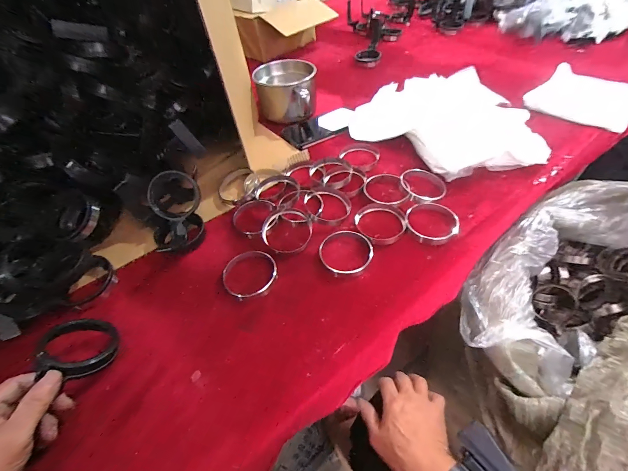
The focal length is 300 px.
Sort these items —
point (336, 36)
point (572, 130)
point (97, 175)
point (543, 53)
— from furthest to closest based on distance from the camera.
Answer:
point (336, 36) > point (543, 53) > point (572, 130) > point (97, 175)

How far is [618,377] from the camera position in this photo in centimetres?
35.0

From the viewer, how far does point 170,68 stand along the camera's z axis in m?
0.456

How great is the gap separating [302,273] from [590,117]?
2.053 feet

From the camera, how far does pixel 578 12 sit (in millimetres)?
800

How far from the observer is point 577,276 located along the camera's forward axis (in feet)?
1.841

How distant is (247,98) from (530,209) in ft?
1.812

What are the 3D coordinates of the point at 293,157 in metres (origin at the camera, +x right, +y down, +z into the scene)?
(-0.037, -0.143, 0.547)

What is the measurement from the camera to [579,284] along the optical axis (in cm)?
55.1

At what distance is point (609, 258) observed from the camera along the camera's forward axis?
56.6 centimetres

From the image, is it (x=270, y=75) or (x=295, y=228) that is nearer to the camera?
(x=295, y=228)

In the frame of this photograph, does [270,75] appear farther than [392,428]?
Yes

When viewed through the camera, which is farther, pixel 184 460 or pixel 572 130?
pixel 572 130

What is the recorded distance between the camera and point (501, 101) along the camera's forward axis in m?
0.600

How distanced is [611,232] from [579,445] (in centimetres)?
35.4

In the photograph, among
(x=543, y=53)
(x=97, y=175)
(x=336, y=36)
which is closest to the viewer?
(x=97, y=175)

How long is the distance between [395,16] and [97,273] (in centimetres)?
120.7

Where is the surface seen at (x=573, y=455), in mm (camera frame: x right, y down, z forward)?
(297, 252, 342)

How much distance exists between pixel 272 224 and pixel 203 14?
0.887ft

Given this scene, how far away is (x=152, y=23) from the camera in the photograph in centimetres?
43.1

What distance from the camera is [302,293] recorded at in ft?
1.340

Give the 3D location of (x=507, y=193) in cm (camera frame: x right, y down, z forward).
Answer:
(29.4, -6.3, 45.4)

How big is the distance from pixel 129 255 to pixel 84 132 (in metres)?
0.238
